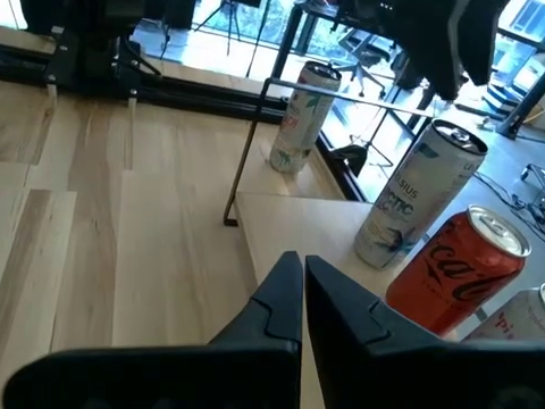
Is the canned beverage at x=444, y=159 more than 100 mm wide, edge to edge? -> No
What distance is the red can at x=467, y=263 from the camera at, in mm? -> 277
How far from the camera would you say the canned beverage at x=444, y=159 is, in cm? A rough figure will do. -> 31
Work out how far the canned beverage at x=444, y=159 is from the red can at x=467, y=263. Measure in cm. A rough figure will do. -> 9
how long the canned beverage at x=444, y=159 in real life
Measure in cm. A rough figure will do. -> 16
